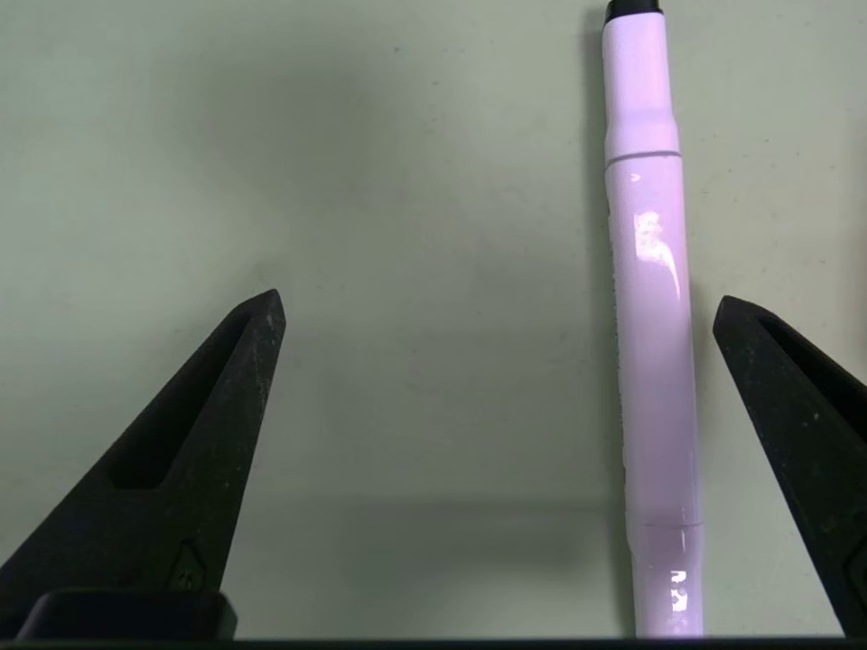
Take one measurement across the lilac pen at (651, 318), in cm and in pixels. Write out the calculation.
Actual size ≈ 1.5 cm
Edge pixels: (617, 320), (691, 316)
Size in the image = √((691 − 617)² + (320 − 316)²) = 74 px
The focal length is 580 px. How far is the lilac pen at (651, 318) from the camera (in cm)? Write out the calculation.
Distance from the camera = focal length × actual size ÷ size in the image = 580 × 1.5 ÷ 74 = 11.8 cm
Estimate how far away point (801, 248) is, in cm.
13.7
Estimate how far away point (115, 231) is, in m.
0.15
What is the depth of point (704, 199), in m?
0.14
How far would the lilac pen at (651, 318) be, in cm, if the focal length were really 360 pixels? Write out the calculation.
Distance from the camera = focal length × actual size ÷ size in the image = 360 × 1.5 ÷ 74 = 7.3 cm
